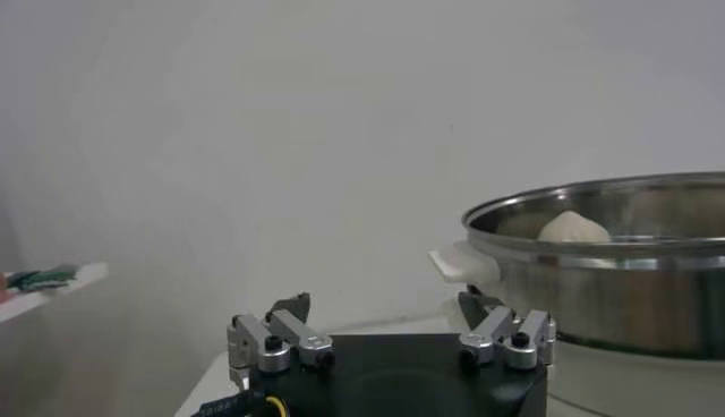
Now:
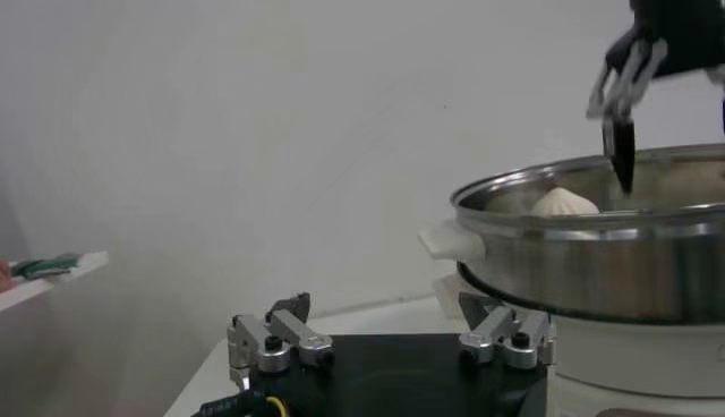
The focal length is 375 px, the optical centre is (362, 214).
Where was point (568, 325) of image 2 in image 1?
[584, 353]
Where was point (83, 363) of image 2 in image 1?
[75, 376]
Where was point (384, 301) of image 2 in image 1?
[386, 319]
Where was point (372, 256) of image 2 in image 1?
[374, 273]
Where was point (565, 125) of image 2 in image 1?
[570, 146]
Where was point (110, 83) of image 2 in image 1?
[116, 93]
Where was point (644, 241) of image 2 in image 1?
[663, 272]
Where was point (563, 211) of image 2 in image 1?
[575, 237]
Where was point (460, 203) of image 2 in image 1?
[471, 224]
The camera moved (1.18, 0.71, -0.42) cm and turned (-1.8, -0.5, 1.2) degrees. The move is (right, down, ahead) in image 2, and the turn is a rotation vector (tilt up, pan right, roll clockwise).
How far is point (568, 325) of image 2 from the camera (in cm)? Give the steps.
Same point in image 1: (584, 353)
Lens distortion: small
Corrected for the turn = (584, 353) rotated by (1.8, 0.5, -1.2) degrees = (589, 336)
Parallax in x = 589 - 568 = 21 px
Pixels from centre = 589 - 362 = 227 px
Depth = (focal length × move right - pixels from centre × move ahead) / parallax = (375 × 1.18 - 227 × (-0.42)) / 21 = (442.5 - (-95.34)) / 21 = 537.84 / 21 = 25.6 cm
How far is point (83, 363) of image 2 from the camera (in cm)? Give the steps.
Same point in image 1: (75, 376)
Lens distortion: small
Corrected for the turn = (75, 376) rotated by (1.8, 0.5, -1.2) degrees = (87, 367)
Parallax in x = 87 - 83 = 4 px, too small to triangulate
Estimated depth ≈ 72.2 cm
